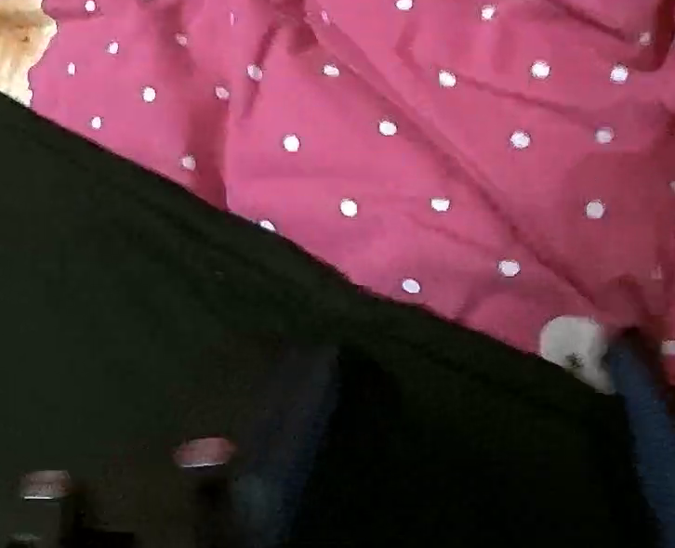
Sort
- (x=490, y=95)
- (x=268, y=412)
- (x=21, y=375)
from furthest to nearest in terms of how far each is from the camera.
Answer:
(x=21, y=375) → (x=490, y=95) → (x=268, y=412)

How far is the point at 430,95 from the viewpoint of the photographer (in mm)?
112

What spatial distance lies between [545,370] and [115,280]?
94 mm

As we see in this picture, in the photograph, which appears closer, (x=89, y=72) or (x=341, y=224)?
(x=341, y=224)

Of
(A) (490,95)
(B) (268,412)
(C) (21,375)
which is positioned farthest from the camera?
(C) (21,375)

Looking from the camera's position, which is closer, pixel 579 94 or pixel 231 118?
pixel 579 94

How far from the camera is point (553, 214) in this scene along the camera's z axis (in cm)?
10.3

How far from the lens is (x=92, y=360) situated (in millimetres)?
125

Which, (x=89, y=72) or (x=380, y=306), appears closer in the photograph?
(x=380, y=306)

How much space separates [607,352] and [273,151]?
7.9 cm

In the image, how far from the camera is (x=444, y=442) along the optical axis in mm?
102

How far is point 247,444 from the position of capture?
0.266ft

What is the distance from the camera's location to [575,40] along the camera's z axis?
0.320ft

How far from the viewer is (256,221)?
121mm

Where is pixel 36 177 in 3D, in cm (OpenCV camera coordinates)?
(-8.3, -2.2, 13.9)

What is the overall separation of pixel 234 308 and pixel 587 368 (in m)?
0.07

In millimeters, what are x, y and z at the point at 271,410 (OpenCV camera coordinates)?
(-11, 22, 90)

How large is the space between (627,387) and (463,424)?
0.03 meters

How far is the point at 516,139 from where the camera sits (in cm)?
10.7

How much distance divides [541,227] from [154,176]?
0.282ft

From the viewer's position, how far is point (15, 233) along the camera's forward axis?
0.14m

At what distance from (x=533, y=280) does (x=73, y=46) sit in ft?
0.47

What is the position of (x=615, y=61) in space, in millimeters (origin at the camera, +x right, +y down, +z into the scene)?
(52, -40, 94)
